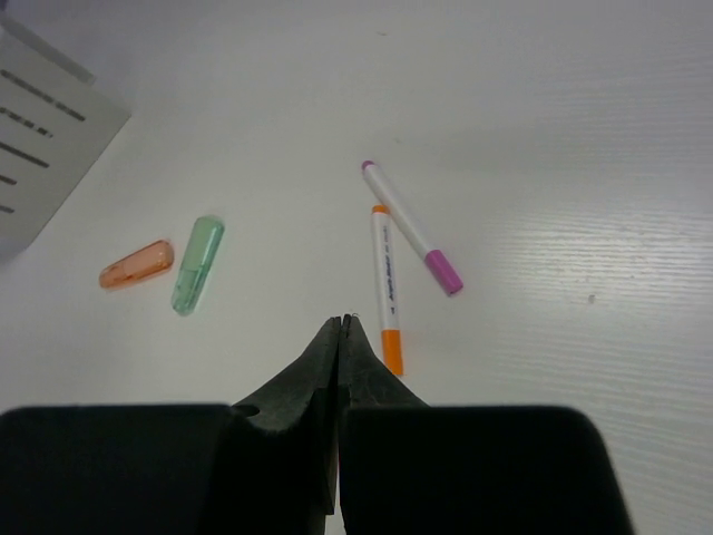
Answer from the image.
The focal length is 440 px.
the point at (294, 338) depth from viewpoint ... 33 centimeters
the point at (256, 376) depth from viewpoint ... 33 centimeters
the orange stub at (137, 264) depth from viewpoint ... 40 centimeters
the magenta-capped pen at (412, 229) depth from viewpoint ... 31 centimeters
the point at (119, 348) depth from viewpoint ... 40 centimeters
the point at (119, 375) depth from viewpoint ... 39 centimeters
